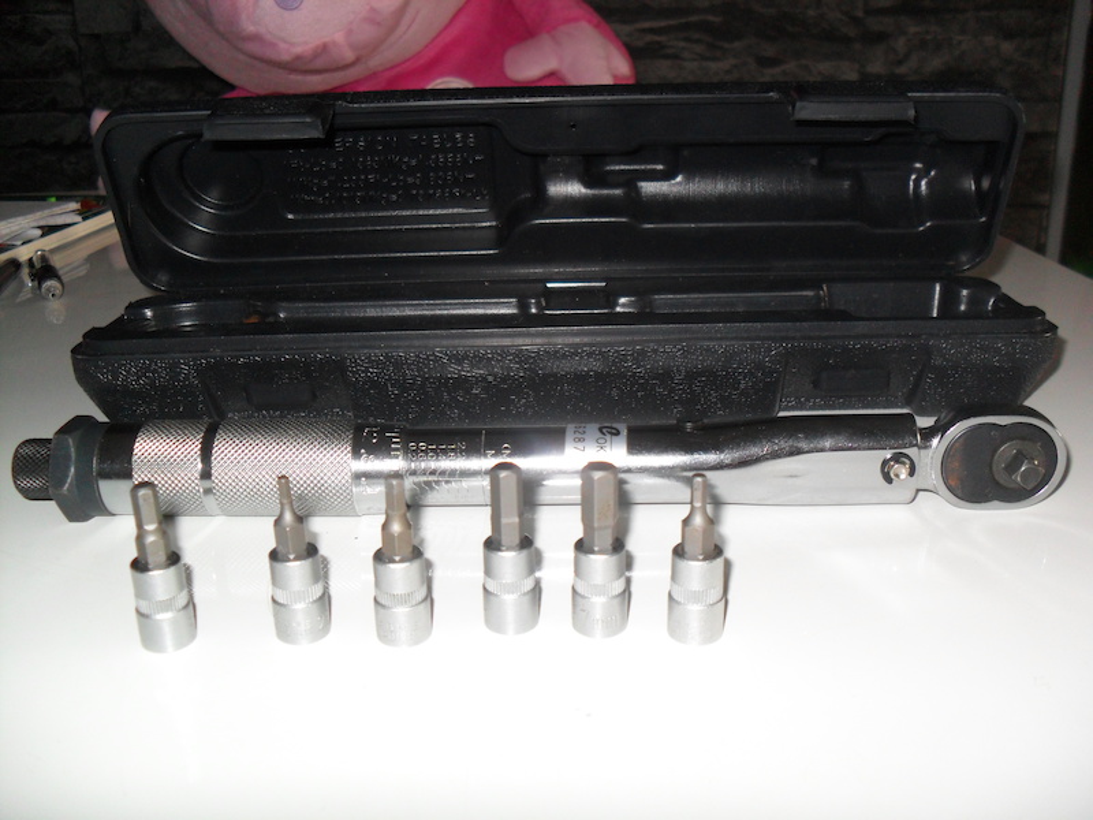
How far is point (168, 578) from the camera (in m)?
0.23
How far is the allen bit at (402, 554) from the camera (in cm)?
23.5
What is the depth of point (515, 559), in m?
0.23
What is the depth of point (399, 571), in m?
0.23
